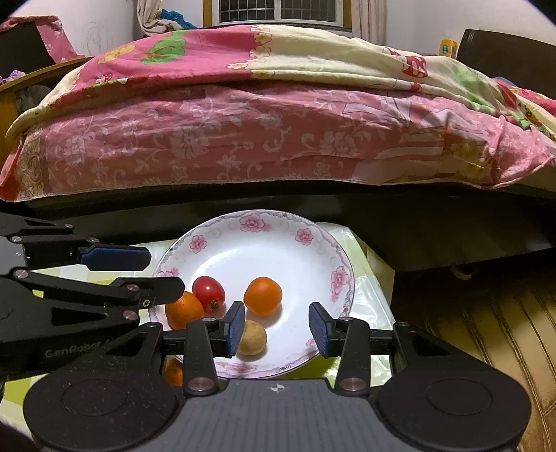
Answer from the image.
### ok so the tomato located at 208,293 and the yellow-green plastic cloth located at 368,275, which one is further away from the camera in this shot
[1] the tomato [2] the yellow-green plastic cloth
[2]

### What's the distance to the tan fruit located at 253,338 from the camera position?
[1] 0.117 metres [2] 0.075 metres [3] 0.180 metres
[3]

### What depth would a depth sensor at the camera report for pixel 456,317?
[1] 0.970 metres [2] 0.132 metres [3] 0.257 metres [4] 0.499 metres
[4]

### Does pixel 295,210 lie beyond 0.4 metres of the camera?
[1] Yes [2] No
[2]

